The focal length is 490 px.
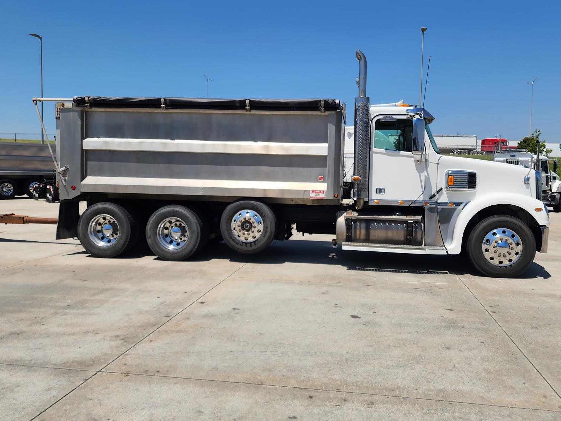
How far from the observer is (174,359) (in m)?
4.38

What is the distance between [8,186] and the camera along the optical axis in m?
24.5

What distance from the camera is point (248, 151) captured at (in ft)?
27.5

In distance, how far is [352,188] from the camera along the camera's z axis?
8.34 m

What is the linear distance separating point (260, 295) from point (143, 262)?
3138mm

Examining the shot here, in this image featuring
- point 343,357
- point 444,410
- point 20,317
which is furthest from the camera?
point 20,317

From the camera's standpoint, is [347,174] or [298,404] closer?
[298,404]

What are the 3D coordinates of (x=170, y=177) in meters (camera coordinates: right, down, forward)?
(-1.93, -0.58, 8.75)

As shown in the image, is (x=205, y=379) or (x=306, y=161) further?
(x=306, y=161)

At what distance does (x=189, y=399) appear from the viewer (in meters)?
3.63

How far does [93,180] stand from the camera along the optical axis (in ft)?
29.5

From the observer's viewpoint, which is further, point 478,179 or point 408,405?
point 478,179

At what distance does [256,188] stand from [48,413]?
214 inches

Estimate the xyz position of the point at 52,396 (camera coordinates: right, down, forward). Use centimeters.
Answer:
(-167, 136, 370)

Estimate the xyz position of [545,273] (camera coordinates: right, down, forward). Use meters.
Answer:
(4.55, 1.08, 8.28)

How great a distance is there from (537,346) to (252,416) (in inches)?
120

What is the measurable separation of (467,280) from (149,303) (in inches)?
188

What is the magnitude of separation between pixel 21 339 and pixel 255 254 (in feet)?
17.3

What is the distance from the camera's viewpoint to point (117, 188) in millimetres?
8891

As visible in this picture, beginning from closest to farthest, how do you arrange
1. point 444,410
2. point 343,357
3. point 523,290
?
point 444,410
point 343,357
point 523,290

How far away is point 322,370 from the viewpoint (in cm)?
416

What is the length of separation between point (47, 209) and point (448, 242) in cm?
1635

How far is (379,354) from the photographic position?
4.51 meters
